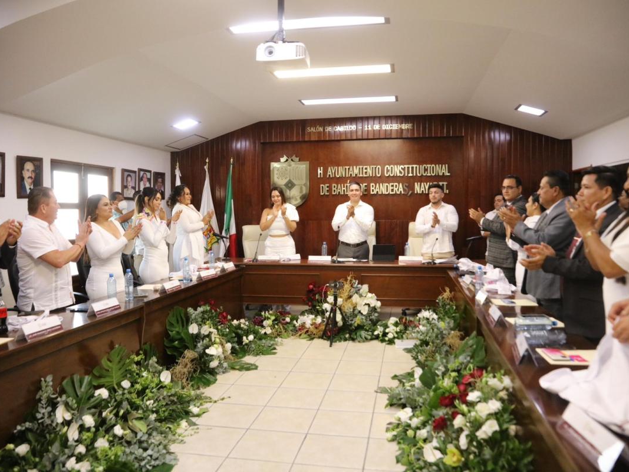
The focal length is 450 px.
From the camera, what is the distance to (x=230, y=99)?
20.6ft

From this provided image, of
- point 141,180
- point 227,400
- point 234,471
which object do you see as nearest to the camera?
point 234,471

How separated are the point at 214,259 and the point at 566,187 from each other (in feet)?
12.1

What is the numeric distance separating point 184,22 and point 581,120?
4790 mm

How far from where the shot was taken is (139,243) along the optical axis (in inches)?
228

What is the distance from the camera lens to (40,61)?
11.3 ft

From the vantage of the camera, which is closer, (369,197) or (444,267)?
(444,267)

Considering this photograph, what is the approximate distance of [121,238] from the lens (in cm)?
346

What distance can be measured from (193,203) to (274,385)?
523 centimetres

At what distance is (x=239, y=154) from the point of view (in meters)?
7.82

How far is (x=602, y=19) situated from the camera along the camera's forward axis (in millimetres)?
3070

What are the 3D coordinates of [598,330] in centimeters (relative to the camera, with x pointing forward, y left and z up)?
(213, -135, -45)

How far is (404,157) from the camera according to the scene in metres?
7.46

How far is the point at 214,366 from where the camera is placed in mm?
3709

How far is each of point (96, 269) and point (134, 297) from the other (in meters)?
0.41

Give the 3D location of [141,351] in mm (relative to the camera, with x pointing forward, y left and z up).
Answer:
(3109, 1186, -789)

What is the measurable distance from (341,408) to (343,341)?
1636 millimetres

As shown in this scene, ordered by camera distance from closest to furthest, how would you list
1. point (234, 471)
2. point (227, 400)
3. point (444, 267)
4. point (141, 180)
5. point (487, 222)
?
point (234, 471)
point (227, 400)
point (487, 222)
point (444, 267)
point (141, 180)

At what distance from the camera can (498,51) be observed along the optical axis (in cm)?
447

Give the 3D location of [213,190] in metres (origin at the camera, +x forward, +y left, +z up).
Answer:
(8.00, 1.79, 0.80)

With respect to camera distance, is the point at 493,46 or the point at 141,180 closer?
the point at 493,46

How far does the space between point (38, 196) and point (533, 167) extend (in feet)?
21.3

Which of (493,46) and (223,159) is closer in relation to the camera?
(493,46)
